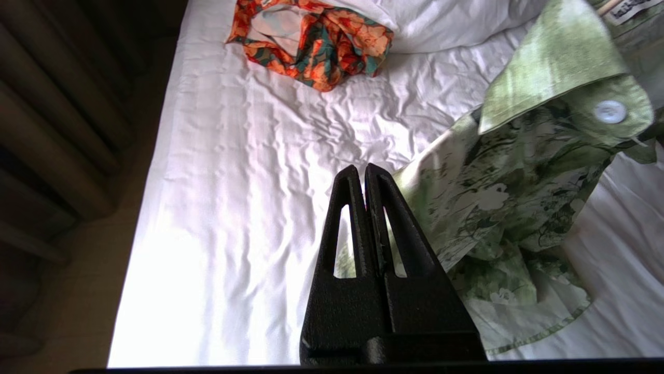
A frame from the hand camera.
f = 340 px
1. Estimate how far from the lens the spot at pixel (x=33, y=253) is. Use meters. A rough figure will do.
Approx. 1.12 meters
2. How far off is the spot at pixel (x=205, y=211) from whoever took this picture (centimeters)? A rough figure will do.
Approx. 67 centimeters
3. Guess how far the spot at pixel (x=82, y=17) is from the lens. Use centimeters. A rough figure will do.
Approx. 134 centimeters
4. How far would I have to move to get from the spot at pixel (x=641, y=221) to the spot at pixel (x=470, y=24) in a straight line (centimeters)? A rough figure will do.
Approx. 60 centimeters
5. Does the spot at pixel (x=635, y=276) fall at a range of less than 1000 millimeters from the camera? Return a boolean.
True
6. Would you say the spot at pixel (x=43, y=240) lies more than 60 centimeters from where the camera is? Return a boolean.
True
